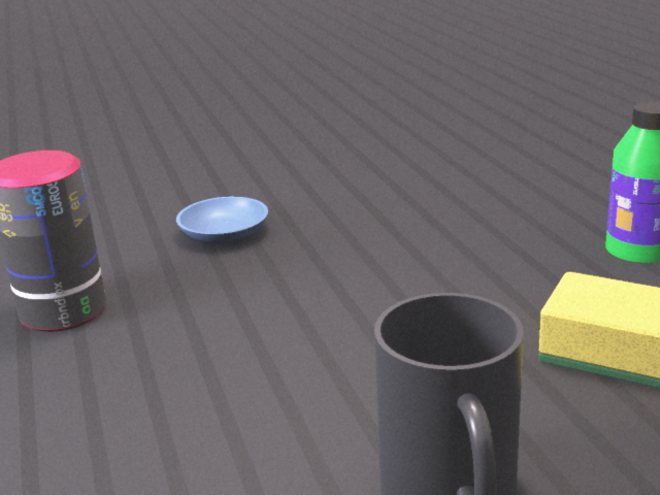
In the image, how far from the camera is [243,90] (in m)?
1.24

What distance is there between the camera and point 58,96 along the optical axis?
1.26 metres

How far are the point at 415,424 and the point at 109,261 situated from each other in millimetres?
412

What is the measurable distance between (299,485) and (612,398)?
0.670ft

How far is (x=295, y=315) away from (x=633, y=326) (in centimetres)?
24.3

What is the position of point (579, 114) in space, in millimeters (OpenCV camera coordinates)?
(292, -155, 1063)

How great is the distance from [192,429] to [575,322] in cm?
25.1

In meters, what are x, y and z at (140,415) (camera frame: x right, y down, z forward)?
(-0.120, 0.106, 0.575)

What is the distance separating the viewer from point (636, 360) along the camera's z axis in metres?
0.57

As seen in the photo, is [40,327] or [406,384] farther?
[40,327]

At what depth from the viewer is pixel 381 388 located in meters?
0.46

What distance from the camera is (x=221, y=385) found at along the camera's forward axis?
600 mm

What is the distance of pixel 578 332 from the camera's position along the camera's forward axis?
0.58m

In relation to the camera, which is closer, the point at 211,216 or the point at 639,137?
the point at 639,137

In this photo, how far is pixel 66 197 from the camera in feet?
2.09

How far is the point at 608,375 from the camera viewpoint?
0.58 metres

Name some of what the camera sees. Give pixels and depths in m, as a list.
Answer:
- can [50, 241]: 0.641 m
- bowl [222, 219]: 0.836 m

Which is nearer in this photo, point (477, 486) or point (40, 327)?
point (477, 486)
